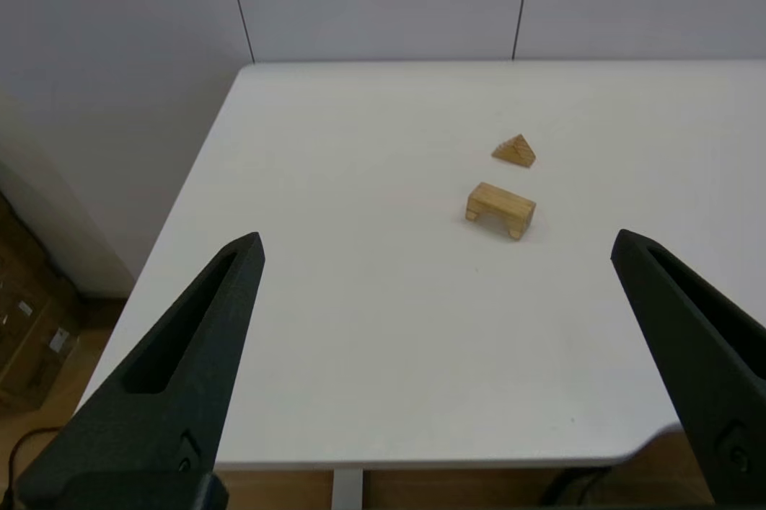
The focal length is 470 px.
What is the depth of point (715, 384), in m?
0.082
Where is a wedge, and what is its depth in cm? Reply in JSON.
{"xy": [516, 152], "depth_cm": 53.2}
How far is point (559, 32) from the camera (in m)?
0.675
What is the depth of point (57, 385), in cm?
110.9
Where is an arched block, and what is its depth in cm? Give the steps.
Pixel: (500, 209)
Endpoints: (468, 197), (529, 222)
Apparent size = √((529 − 468)² + (222 − 197)²) = 66 px
Physical size ≈ 6.4 cm
Depth = focal length × physical size ÷ apparent size = 470 × 6.4 ÷ 66 = 45.6 cm
